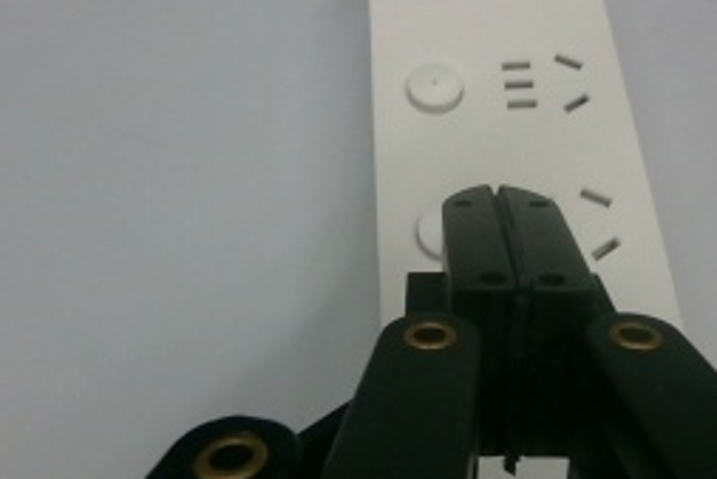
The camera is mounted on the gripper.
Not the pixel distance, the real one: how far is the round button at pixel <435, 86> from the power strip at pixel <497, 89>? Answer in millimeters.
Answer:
It comes to 17 millimeters.
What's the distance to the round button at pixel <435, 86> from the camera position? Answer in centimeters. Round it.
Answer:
Maybe 16 centimeters.
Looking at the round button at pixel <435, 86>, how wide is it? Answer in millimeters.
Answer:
That'd be about 14 millimeters.
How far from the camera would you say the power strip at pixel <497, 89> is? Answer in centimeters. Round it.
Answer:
Roughly 17 centimeters.
